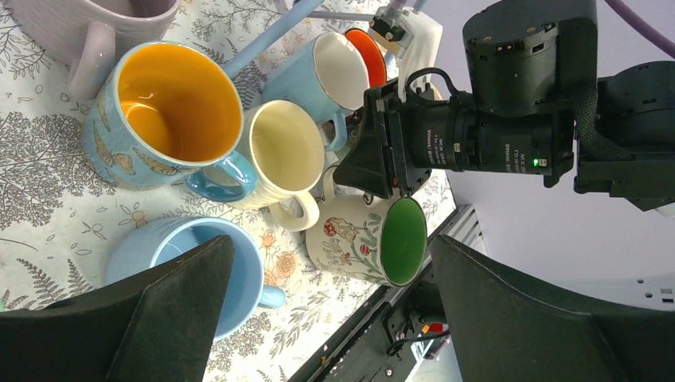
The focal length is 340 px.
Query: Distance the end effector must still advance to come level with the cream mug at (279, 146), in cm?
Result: 19.6 centimetres.
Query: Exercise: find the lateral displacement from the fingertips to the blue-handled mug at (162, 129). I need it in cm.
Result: 16.1 centimetres left.
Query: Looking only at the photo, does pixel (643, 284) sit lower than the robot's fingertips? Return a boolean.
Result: True.
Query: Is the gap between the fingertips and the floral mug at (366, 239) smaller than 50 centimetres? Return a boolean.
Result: True
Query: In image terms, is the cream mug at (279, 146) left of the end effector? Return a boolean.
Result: True
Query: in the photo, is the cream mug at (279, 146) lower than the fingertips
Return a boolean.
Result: False.
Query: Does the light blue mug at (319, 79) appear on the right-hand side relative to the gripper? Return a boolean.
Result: False
